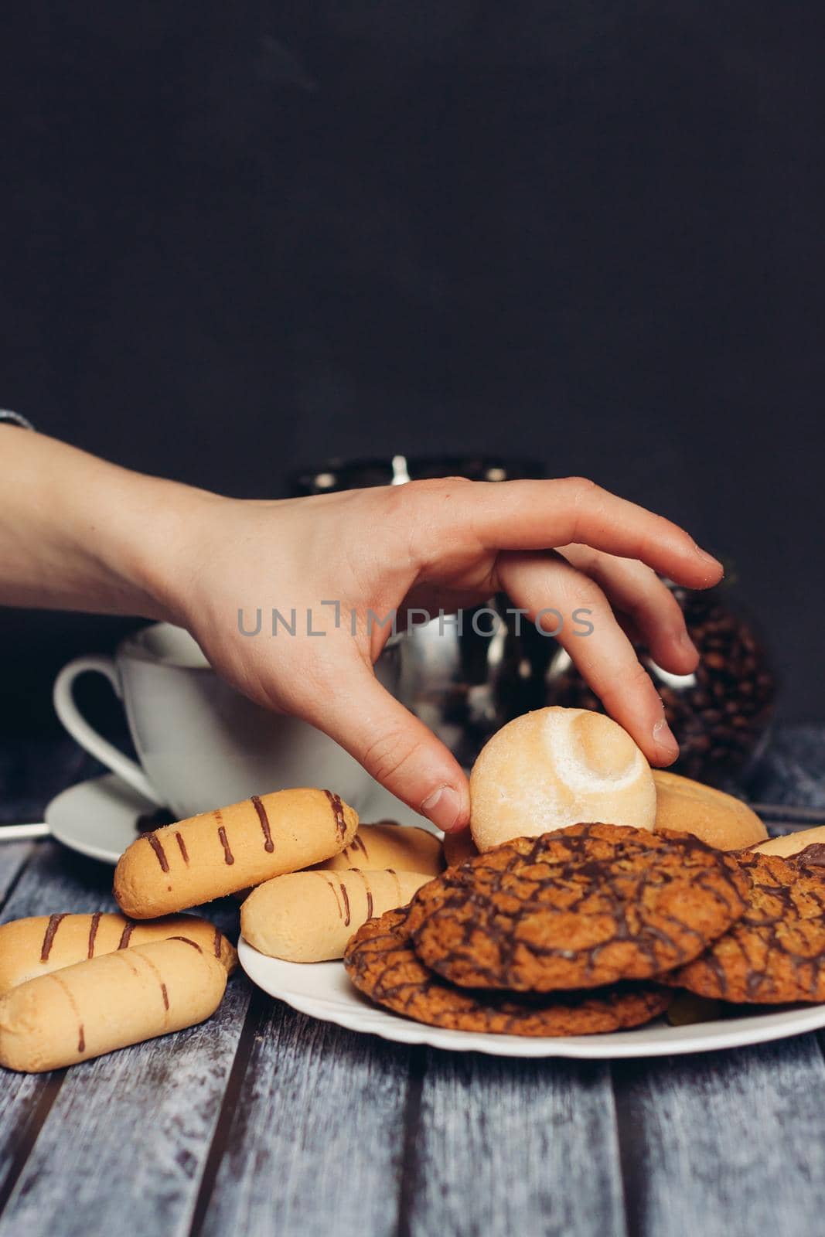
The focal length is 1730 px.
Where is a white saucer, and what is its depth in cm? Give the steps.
Position in the image: (123, 807)
Edges: (45, 818), (423, 818)
Span in the image = 423 - 45 = 378 px
True span ≈ 13.4 cm
Depth = focal length × true span / span in the image = 1730 × 13.4 / 378 = 61.3 cm
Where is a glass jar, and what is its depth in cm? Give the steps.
Position in the image: (705, 694)
Edges: (554, 657), (772, 704)
Span in the image = √((772 - 554)² + (704 - 657)²) = 223 px
True span ≈ 8.4 cm
Depth = focal length × true span / span in the image = 1730 × 8.4 / 223 = 65.2 cm
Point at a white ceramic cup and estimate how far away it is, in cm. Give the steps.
Position in the image: (206, 729)
Edges: (56, 686), (380, 788)
Span in the image = √((380 - 56)² + (788 - 686)²) = 340 px
True span ≈ 11.4 cm
Depth = focal length × true span / span in the image = 1730 × 11.4 / 340 = 58.0 cm
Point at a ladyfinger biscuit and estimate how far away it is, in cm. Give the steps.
Position in the image: (229, 851)
Edges: (115, 888), (350, 809)
Span in the image = √((350 - 115)² + (888 - 809)²) = 248 px
True span ≈ 7.1 cm
Depth = focal length × true span / span in the image = 1730 × 7.1 / 248 = 49.5 cm
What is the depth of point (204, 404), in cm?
87.7
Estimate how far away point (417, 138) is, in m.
0.854
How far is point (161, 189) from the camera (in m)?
0.854
